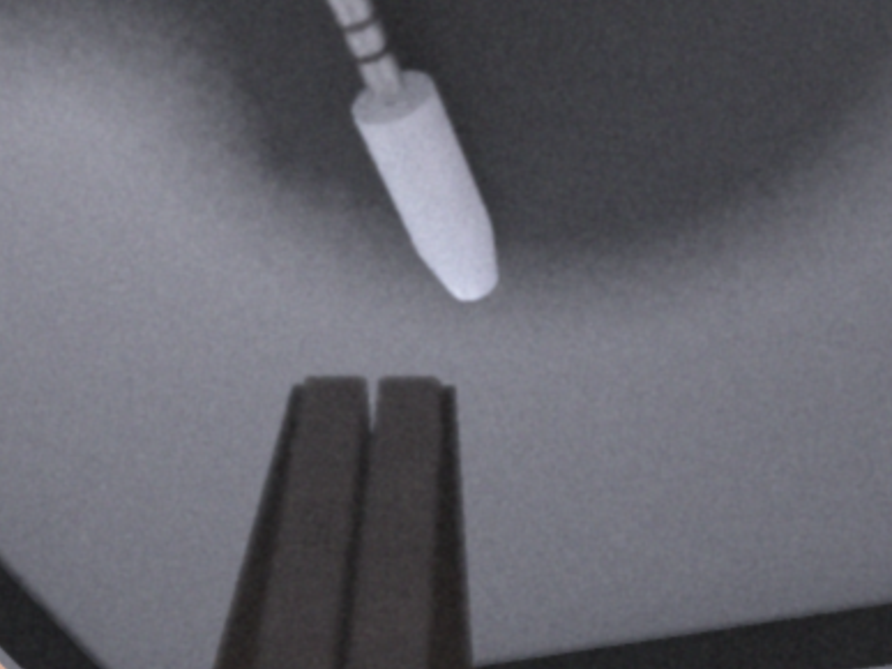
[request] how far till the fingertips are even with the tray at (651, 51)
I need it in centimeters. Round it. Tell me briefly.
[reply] 3 cm forward.
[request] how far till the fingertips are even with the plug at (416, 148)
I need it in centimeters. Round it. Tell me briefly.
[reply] 3 cm forward.
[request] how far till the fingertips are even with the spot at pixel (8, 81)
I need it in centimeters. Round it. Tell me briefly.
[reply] 3 cm forward.
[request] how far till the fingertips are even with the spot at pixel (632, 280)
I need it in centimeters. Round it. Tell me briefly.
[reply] 3 cm forward.
